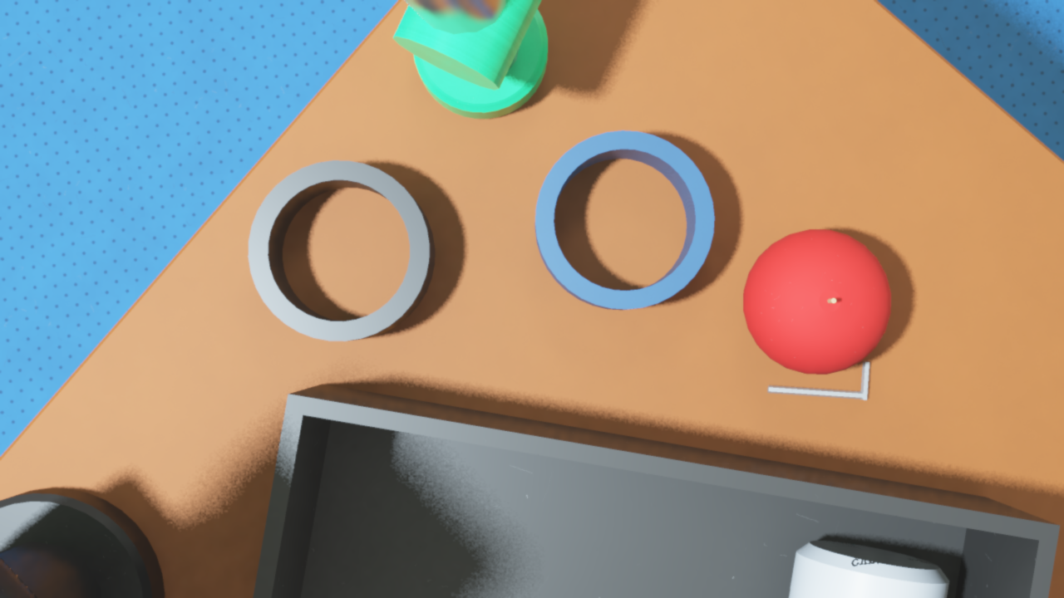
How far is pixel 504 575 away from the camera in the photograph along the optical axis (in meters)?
0.850

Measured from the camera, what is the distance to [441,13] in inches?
26.35

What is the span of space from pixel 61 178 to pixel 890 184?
107.2cm

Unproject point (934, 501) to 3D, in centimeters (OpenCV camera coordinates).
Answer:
(20.0, 10.1, 75.3)

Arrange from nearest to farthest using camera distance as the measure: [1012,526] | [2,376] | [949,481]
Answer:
1. [1012,526]
2. [949,481]
3. [2,376]

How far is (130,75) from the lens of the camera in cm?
165.3

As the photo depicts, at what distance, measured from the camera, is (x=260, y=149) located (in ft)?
5.419

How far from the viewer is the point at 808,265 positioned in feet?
2.586

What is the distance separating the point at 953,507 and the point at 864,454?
0.122 metres

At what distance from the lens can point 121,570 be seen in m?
0.818

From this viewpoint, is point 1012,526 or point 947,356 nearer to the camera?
point 1012,526

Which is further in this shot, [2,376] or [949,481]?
[2,376]

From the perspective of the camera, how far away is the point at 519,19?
2.334 ft

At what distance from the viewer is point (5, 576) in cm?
69.0

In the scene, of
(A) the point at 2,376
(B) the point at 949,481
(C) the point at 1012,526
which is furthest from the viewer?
(A) the point at 2,376

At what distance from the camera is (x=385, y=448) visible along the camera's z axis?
2.794ft

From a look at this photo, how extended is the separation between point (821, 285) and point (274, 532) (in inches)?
11.98

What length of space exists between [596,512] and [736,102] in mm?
245

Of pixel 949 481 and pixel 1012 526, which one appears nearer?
pixel 1012 526

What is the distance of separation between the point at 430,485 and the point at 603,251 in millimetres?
164

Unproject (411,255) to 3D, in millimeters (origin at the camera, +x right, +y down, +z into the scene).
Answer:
(-64, -23, 808)

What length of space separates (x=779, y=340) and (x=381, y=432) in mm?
228

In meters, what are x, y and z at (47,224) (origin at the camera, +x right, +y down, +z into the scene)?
(-0.528, -0.081, 1.650)
